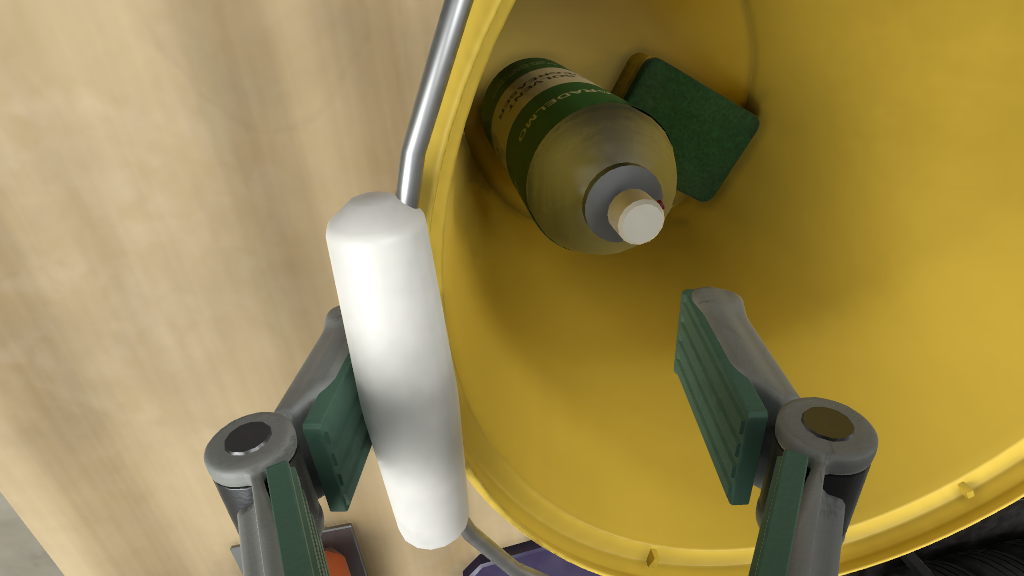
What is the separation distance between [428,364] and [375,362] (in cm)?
1.0

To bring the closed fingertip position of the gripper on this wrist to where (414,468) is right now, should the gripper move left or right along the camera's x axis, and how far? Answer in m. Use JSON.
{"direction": "left", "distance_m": 0.026}

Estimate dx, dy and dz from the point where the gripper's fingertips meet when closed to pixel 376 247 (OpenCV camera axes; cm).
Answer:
(-2.8, -2.3, -4.2)

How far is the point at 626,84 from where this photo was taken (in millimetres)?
353

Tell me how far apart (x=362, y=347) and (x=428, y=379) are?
14 mm

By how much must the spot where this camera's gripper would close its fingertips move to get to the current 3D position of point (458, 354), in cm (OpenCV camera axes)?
(-2.0, 0.3, 2.6)

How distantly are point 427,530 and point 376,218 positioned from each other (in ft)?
0.252

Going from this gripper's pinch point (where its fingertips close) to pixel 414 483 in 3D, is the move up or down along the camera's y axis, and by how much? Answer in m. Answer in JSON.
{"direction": "down", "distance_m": 0.026}

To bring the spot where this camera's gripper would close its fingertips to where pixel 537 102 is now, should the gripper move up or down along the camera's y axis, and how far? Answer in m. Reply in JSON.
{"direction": "up", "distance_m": 0.103}

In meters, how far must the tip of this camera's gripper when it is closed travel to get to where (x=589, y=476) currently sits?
0.106

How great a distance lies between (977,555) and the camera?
2.270m

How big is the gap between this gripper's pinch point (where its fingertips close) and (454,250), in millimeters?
71

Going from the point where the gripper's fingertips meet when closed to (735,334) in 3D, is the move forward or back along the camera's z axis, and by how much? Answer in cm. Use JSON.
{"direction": "back", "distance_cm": 2.0}

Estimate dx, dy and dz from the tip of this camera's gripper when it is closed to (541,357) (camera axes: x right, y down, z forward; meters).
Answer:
(0.009, 0.017, 0.129)

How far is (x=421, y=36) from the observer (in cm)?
33.9

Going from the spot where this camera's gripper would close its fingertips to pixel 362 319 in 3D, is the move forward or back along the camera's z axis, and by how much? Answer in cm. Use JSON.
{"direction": "back", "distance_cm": 3.5}

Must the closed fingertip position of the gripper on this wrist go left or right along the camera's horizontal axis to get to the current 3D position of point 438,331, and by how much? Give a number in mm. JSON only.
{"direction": "left", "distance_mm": 19}

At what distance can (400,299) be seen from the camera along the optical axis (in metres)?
0.099

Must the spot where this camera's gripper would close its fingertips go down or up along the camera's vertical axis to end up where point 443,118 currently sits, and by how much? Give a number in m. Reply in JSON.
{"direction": "up", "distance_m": 0.049}

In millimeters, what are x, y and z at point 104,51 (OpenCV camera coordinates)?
(-229, -133, 313)
